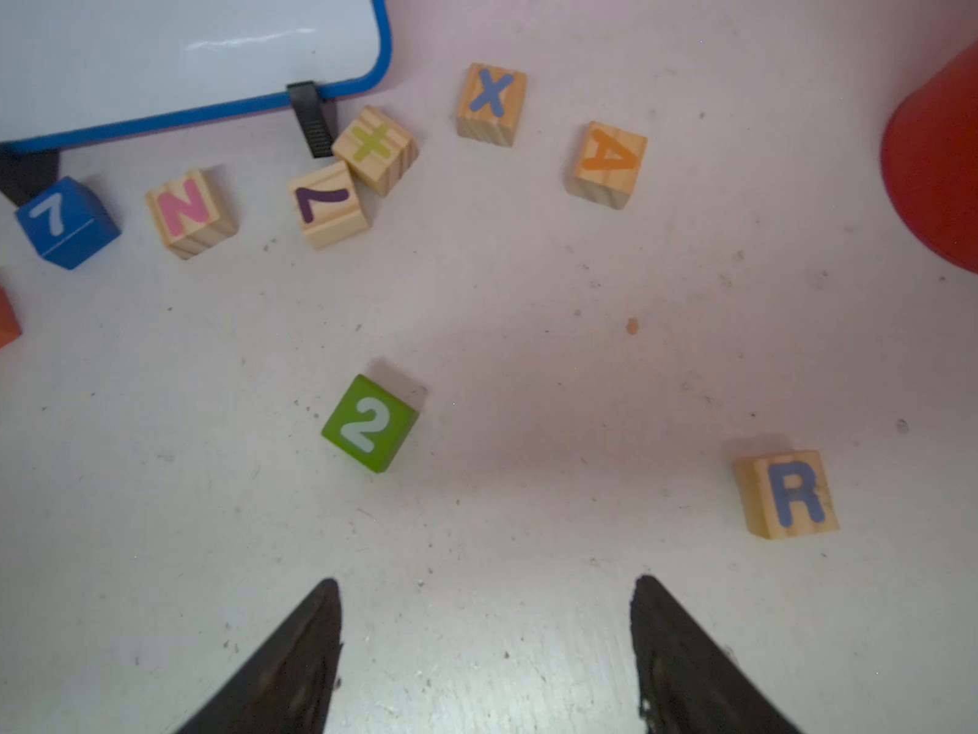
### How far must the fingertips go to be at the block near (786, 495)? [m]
It's 0.144 m.

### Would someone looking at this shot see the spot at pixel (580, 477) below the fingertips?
No.

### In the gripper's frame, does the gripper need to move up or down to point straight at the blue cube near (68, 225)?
In the end effector's frame, pointing straight at the blue cube near (68, 225) requires the gripper to move up.

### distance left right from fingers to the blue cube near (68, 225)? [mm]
For the blue cube near (68, 225): 209 mm to the left.

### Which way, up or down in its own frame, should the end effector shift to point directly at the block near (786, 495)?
For pointing at the block near (786, 495), the required vertical shift in the end effector's frame is down.

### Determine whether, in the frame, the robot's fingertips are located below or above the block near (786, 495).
In the frame, the robot's fingertips are below the block near (786, 495).

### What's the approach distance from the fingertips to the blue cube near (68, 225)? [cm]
Estimated 14.2 cm.

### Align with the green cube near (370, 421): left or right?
Hmm, left.

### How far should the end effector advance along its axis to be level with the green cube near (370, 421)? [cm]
Estimated 8.7 cm.

